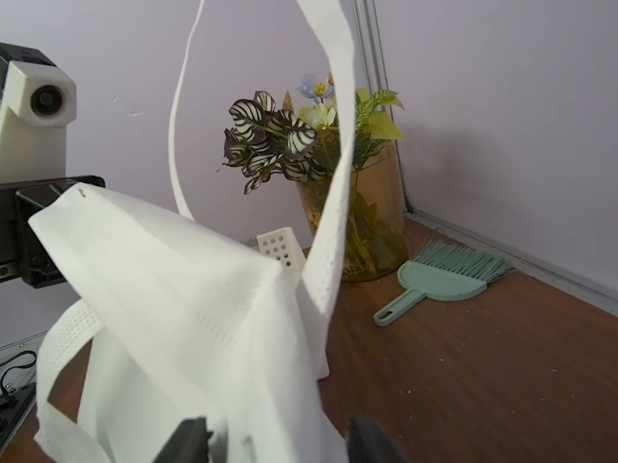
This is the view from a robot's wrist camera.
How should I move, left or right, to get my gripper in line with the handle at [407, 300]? Right!
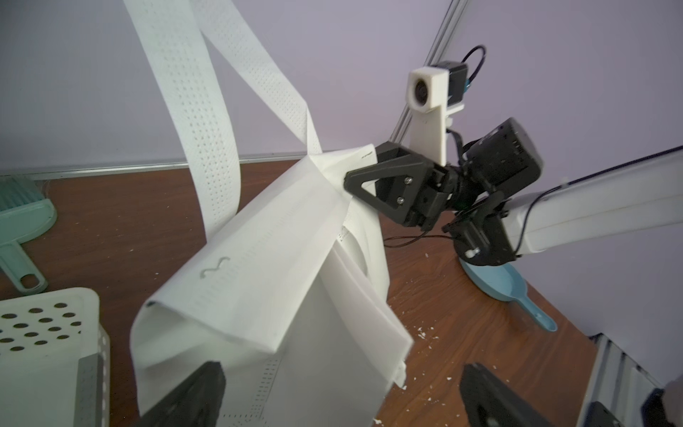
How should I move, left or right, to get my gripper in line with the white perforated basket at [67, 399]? Left!
